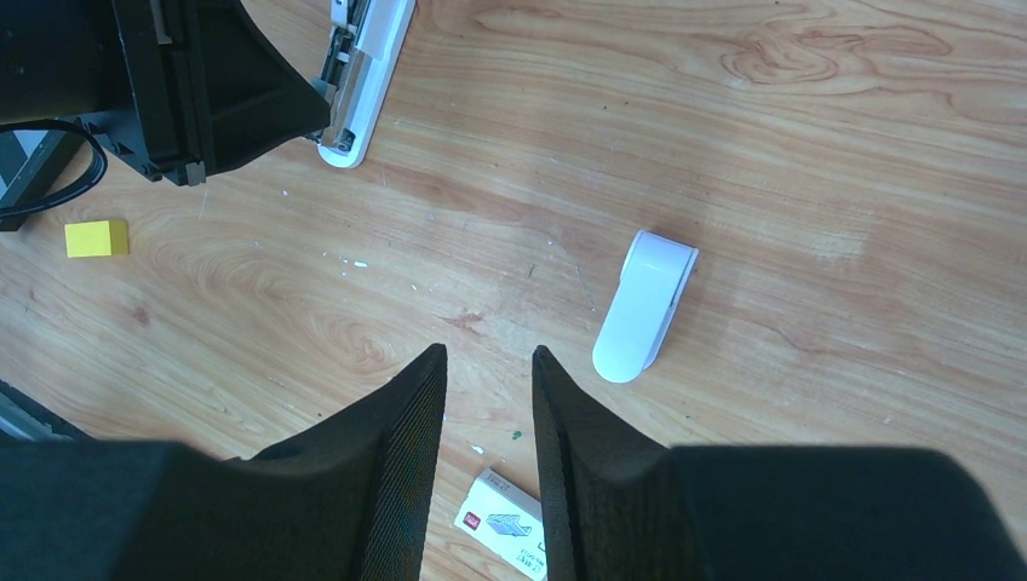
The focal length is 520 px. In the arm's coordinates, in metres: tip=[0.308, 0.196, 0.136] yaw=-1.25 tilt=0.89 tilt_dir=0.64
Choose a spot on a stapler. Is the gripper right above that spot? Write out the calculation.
Stapler: at (365, 62)
Spot straight below the gripper: (584, 319)
Error right in the image ≈ -0.113 m
Error up in the image ≈ 0.133 m
Image right, in the arm's axes = (cos(yaw), sin(yaw)) = (cos(-1.25), sin(-1.25)) = (0.315, -0.949)
Image up, in the arm's axes = (-sin(yaw), cos(yaw)) = (0.949, 0.315)
Move = error right × image right + error up × image up = -0.113 × (0.315, -0.949) + 0.133 × (0.949, 0.315) = (0.091, 0.149) m
Target = tip + move = (0.308, 0.196) + (0.091, 0.149) = (0.399, 0.345) m
Length of the move = √(0.091² + 0.149²) = 0.175 m
Lined up (within 0.02 m)? 0.175 ≥ 0.02, so no
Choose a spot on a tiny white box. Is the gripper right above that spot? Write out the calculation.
Tiny white box: at (509, 527)
Spot straight below the gripper: (584, 319)
Error right in the image ≈ -0.034 m
Error up in the image ≈ -0.107 m
Image right, in the arm's axes = (cos(yaw), sin(yaw)) = (cos(-1.25), sin(-1.25)) = (0.315, -0.949)
Image up, in the arm's axes = (-sin(yaw), cos(yaw)) = (0.949, 0.315)
Move = error right × image right + error up × image up = -0.034 × (0.315, -0.949) + (-0.107) × (0.949, 0.315) = (-0.112, -0.001) m
Target = tip + move = (0.308, 0.196) + (-0.112, -0.001) = (0.196, 0.195) m
Length of the move = √((-0.112)² + (-0.001)²) = 0.112 m
Lined up (within 0.02 m)? 0.112 ≥ 0.02, so no
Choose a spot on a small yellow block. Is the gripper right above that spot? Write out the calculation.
Small yellow block: at (97, 237)
Spot straight below the gripper: (584, 319)
Error right in the image ≈ -0.352 m
Error up in the image ≈ 0.046 m
Image right, in the arm's axes = (cos(yaw), sin(yaw)) = (cos(-1.25), sin(-1.25)) = (0.315, -0.949)
Image up, in the arm's axes = (-sin(yaw), cos(yaw)) = (0.949, 0.315)
Move = error right × image right + error up × image up = -0.352 × (0.315, -0.949) + 0.046 × (0.949, 0.315) = (-0.067, 0.349) m
Target = tip + move = (0.308, 0.196) + (-0.067, 0.349) = (0.241, 0.545) m
Length of the move = √((-0.067)² + 0.349²) = 0.355 m
Lined up (within 0.02 m)? 0.355 ≥ 0.02, so no
